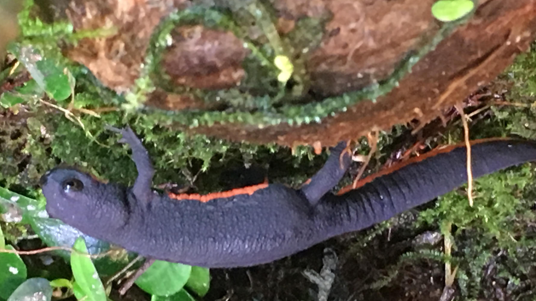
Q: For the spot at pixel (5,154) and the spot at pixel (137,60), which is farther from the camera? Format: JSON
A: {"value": "spot at pixel (5,154)"}
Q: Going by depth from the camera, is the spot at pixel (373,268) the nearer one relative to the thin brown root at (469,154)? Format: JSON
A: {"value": false}
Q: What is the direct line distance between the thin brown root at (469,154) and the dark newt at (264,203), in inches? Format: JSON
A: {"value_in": 1.3}
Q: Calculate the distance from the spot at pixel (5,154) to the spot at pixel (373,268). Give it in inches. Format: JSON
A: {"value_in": 2.7}
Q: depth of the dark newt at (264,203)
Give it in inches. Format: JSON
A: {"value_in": 5.4}
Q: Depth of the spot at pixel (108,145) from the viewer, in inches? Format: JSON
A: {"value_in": 5.6}
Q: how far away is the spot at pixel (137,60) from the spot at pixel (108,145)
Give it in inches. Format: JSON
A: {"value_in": 1.5}
